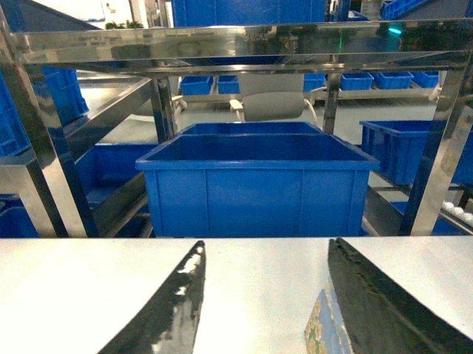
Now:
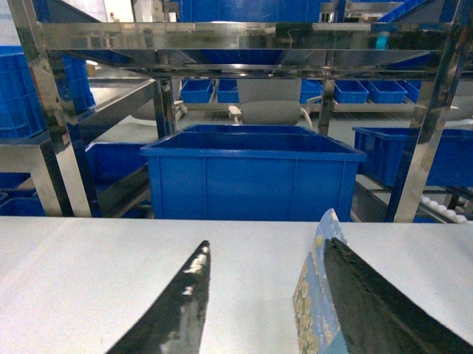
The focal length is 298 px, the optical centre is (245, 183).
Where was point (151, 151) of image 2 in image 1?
[148, 165]
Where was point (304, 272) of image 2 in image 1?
[317, 310]
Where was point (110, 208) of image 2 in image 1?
[107, 222]
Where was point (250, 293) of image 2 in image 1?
[257, 327]
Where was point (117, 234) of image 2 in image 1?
[113, 258]
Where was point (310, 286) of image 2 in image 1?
[324, 331]
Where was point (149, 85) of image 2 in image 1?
[146, 85]
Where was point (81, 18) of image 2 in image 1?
[66, 22]
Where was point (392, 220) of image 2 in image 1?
[409, 233]
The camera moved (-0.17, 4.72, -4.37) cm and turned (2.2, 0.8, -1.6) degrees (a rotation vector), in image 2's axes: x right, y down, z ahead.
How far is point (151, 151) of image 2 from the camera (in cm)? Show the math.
Same point in image 1: (148, 165)
Lens distortion: small
Without the rotation = (148, 165) rotated by (-2.2, -0.8, 1.6) degrees = (144, 174)
Shift in y = 174 - 151 = 23 px
Pixels from centre = 174 - 183 = -9 px
Depth = (focal length · move down - pixels from centre · move ahead) / shift = (298 · 4.72 - (-9) · (-4.37)) / 23 = (1406.56 - 39.33) / 23 = 1367.23 / 23 = 59.4 cm
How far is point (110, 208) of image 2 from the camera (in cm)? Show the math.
Same point in image 1: (107, 222)
Lens distortion: small
Without the rotation = (107, 222) rotated by (-2.2, -0.8, 1.6) degrees = (100, 230)
Shift in y = 230 - 208 = 22 px
Pixels from centre = 230 - 183 = 47 px
Depth = (focal length · move down - pixels from centre · move ahead) / shift = (298 · 4.72 - 47 · (-4.37)) / 22 = (1406.56 - (-205.39)) / 22 = 1611.95 / 22 = 73.3 cm
